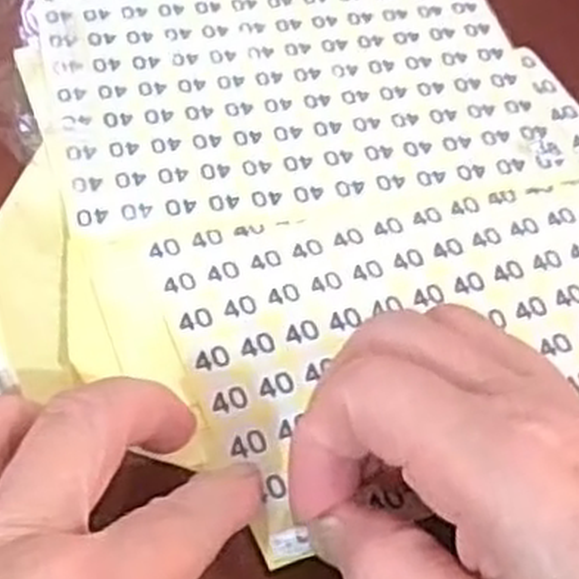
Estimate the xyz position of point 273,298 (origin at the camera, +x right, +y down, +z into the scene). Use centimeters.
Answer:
(-0.5, 0.3, 29.4)

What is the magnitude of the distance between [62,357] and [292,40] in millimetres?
157

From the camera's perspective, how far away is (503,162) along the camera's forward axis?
13.18 inches

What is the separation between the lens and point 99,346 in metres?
0.278

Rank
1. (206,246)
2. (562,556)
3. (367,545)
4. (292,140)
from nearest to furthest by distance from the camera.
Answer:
(562,556) < (367,545) < (206,246) < (292,140)

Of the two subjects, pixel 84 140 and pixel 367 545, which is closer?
pixel 367 545

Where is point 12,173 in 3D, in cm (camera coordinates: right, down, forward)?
(-9.0, -3.8, 31.6)

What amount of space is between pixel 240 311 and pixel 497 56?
0.499ft

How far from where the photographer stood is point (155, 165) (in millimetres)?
320

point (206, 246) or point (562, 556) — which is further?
point (206, 246)

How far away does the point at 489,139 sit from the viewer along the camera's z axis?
0.342 m

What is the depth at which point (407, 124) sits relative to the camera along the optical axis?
34.4 centimetres

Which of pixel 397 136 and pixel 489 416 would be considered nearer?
pixel 489 416

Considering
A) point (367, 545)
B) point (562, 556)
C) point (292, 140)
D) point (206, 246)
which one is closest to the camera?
point (562, 556)

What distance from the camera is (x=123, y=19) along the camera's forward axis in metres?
0.363

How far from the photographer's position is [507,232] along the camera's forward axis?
12.57 inches

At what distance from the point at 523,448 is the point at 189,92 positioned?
0.627 feet

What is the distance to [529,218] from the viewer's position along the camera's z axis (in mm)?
323

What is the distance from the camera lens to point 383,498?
9.23 inches

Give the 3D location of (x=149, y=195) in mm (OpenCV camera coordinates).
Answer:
(-44, -30, 312)

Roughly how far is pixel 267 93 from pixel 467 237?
88 mm

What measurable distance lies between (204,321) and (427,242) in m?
0.077

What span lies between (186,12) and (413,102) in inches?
3.63
